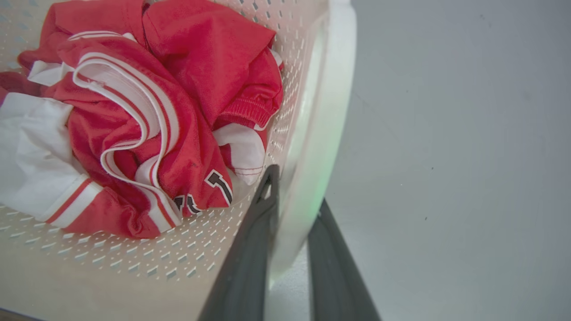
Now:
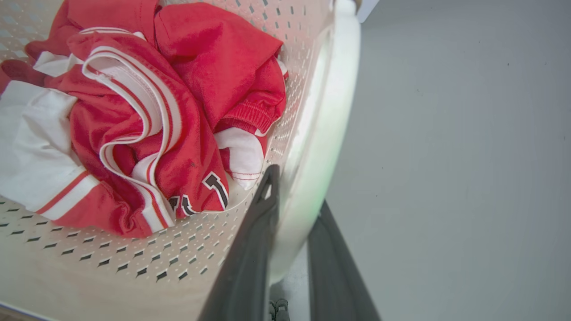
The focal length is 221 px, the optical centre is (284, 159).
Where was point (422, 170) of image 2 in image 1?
[511, 161]
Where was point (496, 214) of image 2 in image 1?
out of view
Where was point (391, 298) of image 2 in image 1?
out of view
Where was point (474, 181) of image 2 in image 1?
out of view
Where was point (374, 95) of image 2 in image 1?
[418, 36]
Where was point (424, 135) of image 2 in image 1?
[512, 98]
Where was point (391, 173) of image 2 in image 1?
[458, 173]
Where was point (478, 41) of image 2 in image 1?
out of view
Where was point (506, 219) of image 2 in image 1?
out of view
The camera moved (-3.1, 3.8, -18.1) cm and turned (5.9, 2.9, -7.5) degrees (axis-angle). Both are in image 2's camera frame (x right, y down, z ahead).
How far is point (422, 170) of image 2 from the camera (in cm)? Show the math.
In image 1: (511, 161)
Lens distortion: too large to triangulate
Depth ≈ 42.9 cm
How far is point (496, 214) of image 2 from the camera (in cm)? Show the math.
In image 1: out of view, so can't triangulate
Depth ≈ 42.5 cm
